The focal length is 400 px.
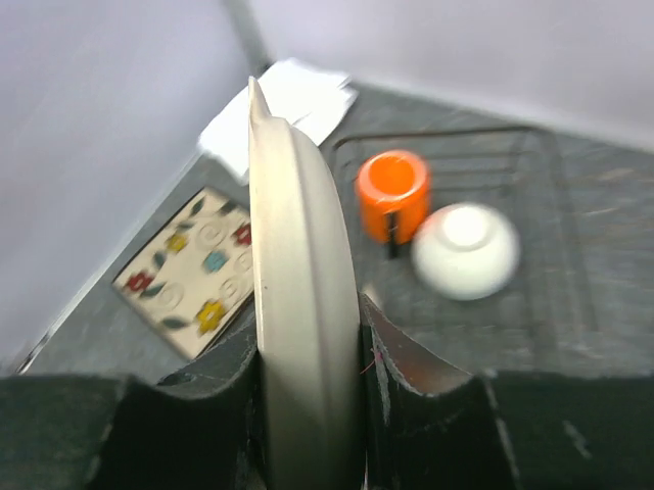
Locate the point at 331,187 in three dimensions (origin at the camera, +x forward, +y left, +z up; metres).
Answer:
(0.125, -0.002, 0.018)

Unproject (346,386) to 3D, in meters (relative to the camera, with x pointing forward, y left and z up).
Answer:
(0.100, -0.005, -0.035)

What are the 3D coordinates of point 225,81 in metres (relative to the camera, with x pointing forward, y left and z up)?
(0.780, 0.196, 0.324)

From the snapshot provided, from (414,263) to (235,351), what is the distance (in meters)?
0.453

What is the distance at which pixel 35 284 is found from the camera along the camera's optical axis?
0.615 m

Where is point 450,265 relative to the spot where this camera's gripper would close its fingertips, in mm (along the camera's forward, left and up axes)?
(285, -138, -1)

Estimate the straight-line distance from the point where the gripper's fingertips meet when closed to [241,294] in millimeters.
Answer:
412

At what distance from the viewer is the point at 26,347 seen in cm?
63.1

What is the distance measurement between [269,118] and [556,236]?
477 millimetres

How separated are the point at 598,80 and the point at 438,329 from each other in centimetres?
38.9

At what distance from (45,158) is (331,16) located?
19.32 inches

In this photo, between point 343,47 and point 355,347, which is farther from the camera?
point 343,47

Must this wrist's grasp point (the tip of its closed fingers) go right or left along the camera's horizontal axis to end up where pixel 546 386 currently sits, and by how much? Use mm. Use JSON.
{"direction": "right", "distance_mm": 21}

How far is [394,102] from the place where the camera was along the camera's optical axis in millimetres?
672

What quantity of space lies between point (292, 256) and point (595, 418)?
0.250 ft

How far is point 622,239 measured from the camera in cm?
47.7

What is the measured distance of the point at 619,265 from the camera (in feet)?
1.519

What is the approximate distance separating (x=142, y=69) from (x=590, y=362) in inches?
28.87

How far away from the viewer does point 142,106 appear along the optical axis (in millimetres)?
654

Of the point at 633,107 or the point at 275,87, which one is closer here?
the point at 633,107

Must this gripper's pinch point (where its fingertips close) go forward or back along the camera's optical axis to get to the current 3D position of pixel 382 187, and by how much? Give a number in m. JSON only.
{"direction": "forward", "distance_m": 0.311}

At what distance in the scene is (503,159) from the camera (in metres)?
0.570

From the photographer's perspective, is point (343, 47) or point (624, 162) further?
point (343, 47)

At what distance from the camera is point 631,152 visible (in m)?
0.530

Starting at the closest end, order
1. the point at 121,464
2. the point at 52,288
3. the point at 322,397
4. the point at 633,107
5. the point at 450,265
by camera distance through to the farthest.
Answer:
the point at 121,464, the point at 322,397, the point at 450,265, the point at 633,107, the point at 52,288

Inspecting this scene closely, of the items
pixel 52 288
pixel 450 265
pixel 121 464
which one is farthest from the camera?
pixel 52 288

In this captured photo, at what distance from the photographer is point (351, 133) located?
2.166 ft
